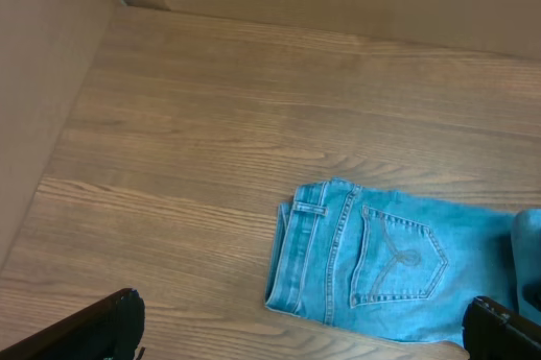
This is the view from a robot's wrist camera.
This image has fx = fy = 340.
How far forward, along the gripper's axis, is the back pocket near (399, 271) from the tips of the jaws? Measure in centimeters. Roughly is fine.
32 centimeters
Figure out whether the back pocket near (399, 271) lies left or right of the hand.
right
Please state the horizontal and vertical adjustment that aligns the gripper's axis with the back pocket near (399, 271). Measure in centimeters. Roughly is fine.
14 centimeters to the right; 26 centimeters down
